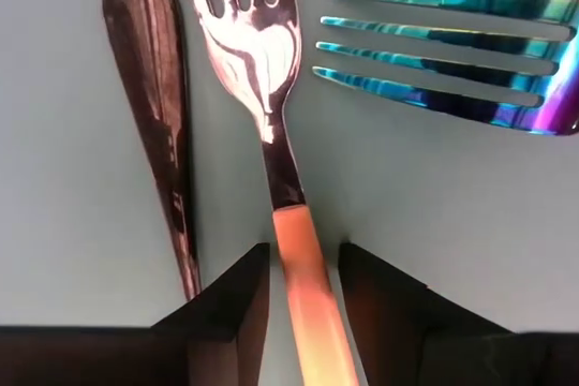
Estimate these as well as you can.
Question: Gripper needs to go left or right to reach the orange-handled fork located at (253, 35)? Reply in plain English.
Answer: From the hand's current position, the orange-handled fork located at (253, 35) is to the left.

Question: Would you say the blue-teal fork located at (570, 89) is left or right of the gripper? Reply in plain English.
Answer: Measured against the claw, the blue-teal fork located at (570, 89) lies right.

